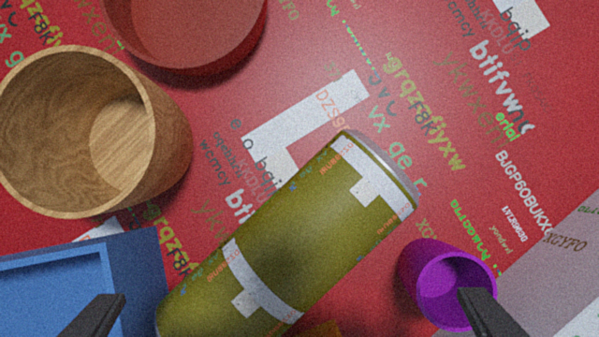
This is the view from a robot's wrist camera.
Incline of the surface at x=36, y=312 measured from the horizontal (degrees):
0
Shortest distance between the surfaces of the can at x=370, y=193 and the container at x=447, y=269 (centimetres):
1.7
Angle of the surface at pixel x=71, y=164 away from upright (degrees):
7
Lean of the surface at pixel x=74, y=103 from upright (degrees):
6
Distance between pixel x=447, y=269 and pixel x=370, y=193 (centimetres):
7.8
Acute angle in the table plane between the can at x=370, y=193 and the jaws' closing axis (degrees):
42
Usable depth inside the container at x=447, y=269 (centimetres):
3.9
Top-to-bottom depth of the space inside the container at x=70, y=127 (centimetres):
6.2
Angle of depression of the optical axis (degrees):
88
